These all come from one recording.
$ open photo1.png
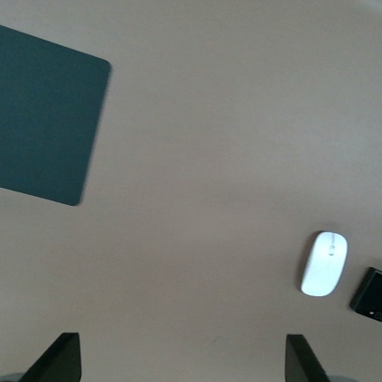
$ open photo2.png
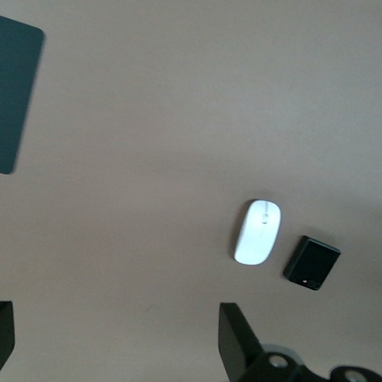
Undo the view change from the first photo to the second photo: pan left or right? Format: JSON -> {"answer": "left"}
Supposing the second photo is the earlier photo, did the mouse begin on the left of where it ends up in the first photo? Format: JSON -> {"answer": "yes"}
